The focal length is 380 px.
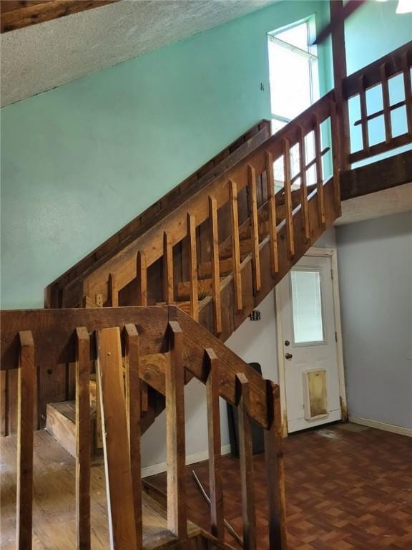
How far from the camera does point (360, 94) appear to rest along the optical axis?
299 cm

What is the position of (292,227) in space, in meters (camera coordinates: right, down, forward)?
(0.60, -0.33, 2.61)

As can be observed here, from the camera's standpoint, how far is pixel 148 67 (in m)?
3.26

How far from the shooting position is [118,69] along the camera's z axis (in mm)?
3102

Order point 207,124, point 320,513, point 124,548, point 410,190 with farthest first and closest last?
point 207,124 → point 410,190 → point 320,513 → point 124,548

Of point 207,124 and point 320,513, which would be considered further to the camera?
point 207,124

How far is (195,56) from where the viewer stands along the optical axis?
11.6 ft

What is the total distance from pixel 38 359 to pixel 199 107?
301 cm

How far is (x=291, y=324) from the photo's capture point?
13.8 feet

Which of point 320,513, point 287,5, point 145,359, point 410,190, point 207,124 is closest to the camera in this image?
point 145,359

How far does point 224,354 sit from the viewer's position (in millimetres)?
1656

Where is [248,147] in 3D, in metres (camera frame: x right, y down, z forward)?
(0.42, -1.27, 3.75)

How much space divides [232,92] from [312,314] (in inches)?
102

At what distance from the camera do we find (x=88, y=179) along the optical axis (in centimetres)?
292

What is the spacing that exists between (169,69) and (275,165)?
1.58 metres

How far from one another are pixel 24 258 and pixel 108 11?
63.5 inches

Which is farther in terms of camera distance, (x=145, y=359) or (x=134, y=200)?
(x=134, y=200)

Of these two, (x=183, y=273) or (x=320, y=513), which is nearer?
(x=320, y=513)

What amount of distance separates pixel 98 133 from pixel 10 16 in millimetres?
1644

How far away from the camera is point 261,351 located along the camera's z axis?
3936 millimetres

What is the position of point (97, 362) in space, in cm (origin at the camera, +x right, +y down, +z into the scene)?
(-37, 30, 130)

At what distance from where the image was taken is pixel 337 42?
3.22 metres

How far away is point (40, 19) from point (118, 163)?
1.64 metres
